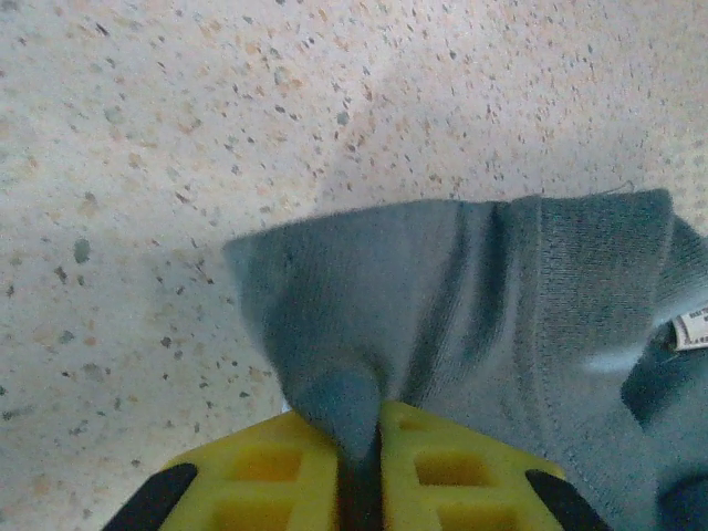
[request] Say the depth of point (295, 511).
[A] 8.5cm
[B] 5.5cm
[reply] B
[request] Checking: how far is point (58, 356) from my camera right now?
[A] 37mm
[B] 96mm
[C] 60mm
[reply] B
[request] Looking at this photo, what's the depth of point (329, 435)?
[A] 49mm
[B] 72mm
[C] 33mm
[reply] B
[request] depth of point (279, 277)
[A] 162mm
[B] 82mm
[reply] B
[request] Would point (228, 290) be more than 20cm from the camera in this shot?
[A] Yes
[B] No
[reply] B
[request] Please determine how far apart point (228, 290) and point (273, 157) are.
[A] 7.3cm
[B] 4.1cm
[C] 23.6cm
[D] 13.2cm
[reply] B
